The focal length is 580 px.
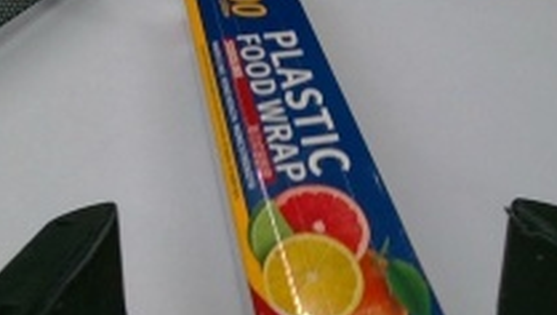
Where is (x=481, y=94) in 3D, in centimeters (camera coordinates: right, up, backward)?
(10.6, 3.2, -30.8)

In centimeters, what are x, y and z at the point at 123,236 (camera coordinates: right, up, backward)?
(-6.8, -3.5, -25.1)

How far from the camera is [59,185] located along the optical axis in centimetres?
27.2

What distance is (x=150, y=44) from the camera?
0.347m

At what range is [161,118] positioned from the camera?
0.992 feet

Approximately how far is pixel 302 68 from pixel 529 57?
15.9cm

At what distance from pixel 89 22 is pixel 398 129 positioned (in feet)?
0.667

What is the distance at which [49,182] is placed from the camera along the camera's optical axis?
0.898 feet

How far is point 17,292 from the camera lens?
69mm

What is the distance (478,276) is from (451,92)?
0.112 meters

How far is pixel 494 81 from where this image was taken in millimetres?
315

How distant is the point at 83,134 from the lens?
29.5cm

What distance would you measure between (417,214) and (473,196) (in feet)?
0.093

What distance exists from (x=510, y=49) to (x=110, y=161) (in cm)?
22.6

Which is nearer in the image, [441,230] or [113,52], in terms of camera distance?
[441,230]

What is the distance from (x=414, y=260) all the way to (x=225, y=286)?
91mm

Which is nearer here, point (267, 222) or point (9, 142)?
point (267, 222)

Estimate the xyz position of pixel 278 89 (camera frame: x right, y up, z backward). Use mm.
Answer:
(0, 26, -226)

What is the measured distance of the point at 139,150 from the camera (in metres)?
0.286

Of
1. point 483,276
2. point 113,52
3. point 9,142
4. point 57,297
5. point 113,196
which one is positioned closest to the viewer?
point 57,297

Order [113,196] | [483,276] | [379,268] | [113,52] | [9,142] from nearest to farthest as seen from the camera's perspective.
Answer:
[379,268] → [483,276] → [113,196] → [9,142] → [113,52]

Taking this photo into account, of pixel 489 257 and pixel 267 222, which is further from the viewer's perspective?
pixel 489 257

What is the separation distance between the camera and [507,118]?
295mm
